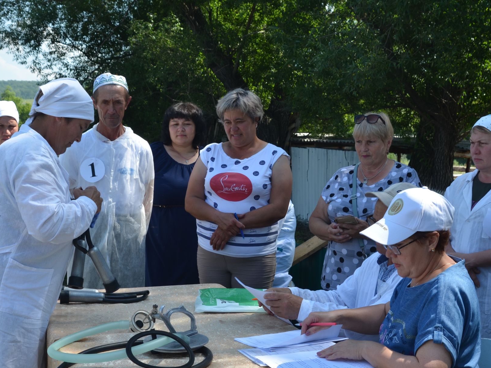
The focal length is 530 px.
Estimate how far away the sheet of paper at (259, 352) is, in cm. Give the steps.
Endpoints: (238, 351), (334, 343)
Real size ≈ 35.3 cm
Apparent size = √((334 - 238)² + (351 - 343)²) = 96 px
Depth = focal length × real size / apparent size = 530 × 35.3 / 96 = 194.9 cm
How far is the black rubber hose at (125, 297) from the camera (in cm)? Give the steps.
Endpoints: (102, 299), (147, 296)
Real size ≈ 22.5 cm
Apparent size = √((147 - 102)² + (299 - 296)²) = 45 px
Depth = focal length × real size / apparent size = 530 × 22.5 / 45 = 265.0 cm
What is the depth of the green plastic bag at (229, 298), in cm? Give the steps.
Endpoints: (194, 307), (263, 308)
Real size ≈ 33.2 cm
Apparent size = √((263 - 194)² + (308 - 307)²) = 69 px
Depth = focal length × real size / apparent size = 530 × 33.2 / 69 = 255.0 cm
